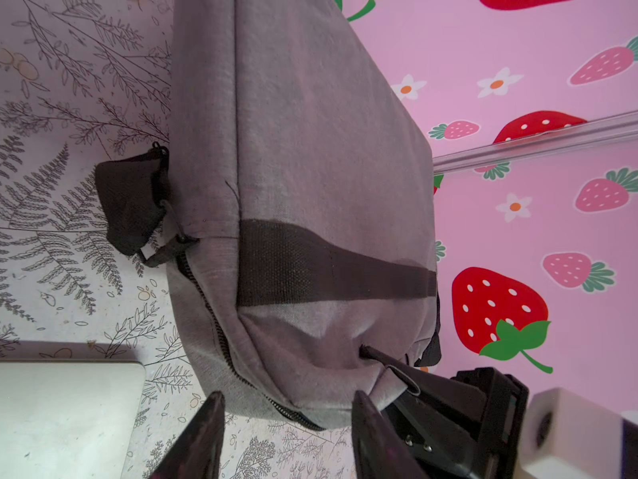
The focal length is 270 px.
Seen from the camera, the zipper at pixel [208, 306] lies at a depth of 4.6in.
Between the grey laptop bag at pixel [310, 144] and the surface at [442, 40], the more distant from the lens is the surface at [442, 40].
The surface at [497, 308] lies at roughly 24.0in from the camera.
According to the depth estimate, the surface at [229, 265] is 4.5in from the camera.
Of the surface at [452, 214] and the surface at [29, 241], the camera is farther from the surface at [452, 214].
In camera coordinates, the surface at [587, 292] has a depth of 21.5in.
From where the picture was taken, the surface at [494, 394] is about 7.2in away.
